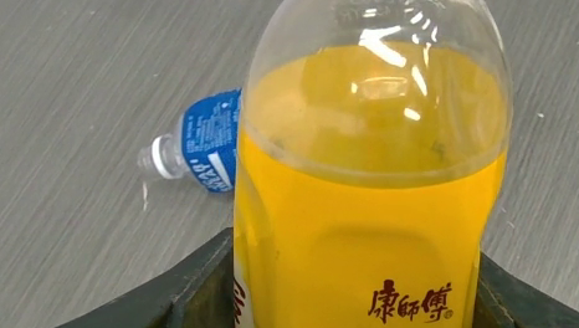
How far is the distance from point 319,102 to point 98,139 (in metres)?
0.427

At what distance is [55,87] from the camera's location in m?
0.519

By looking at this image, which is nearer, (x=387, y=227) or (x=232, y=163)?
(x=387, y=227)

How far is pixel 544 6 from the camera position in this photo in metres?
0.367

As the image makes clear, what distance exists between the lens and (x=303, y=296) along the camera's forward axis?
0.085 m

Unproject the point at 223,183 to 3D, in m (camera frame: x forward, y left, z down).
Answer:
(0.365, 0.043, 0.013)

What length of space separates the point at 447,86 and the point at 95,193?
41.4 cm

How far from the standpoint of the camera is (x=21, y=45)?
565 mm

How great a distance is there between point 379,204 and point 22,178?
474 mm

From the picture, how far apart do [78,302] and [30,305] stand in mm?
44

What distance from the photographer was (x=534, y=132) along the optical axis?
0.332 metres

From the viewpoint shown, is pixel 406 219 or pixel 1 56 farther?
pixel 1 56

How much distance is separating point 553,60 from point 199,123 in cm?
24.1

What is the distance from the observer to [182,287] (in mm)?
101

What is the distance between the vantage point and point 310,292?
84 mm

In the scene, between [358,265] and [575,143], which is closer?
[358,265]

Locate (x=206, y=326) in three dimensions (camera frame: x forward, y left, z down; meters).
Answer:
(0.105, 0.016, 0.031)

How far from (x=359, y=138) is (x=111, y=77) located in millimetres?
462

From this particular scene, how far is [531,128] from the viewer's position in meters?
0.334

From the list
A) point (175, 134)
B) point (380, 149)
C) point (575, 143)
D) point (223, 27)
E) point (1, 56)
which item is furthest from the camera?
point (1, 56)

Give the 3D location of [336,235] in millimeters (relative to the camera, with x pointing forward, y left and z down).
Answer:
(78, -7, 10)

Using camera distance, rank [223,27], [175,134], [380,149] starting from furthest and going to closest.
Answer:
[223,27], [175,134], [380,149]

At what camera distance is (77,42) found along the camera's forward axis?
0.536 metres
